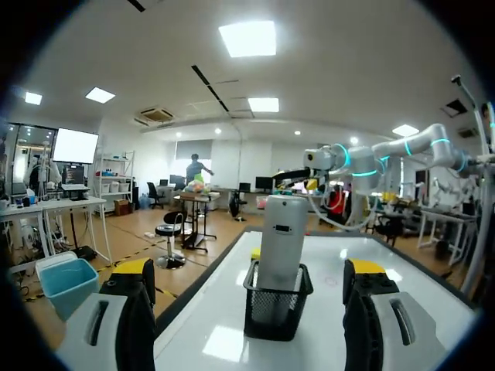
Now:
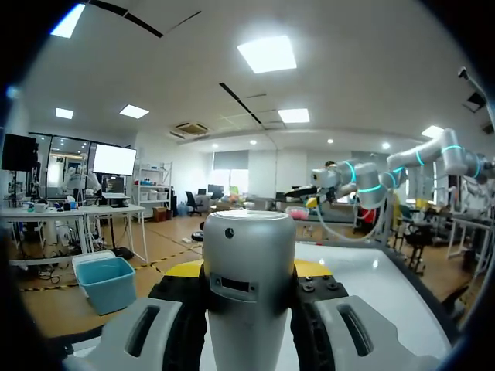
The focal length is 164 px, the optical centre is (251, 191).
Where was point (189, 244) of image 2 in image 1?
[152, 239]
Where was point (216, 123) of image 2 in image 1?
[182, 109]
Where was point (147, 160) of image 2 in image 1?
[109, 149]
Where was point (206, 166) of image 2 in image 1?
[168, 156]
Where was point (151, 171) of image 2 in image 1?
[113, 161]
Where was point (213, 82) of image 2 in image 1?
[186, 65]
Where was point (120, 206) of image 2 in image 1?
[80, 199]
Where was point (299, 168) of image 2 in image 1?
[263, 159]
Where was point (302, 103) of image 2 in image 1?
[275, 93]
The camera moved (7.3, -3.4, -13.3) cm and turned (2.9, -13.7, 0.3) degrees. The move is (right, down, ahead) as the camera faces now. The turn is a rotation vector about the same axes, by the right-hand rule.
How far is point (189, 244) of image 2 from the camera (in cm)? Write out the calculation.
In image 1: (152, 239)
Lens distortion: too large to triangulate
Estimated depth ≈ 265.0 cm
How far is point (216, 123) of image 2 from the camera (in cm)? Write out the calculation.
In image 1: (182, 109)
Lens distortion: too large to triangulate
Estimated depth ≈ 377.6 cm
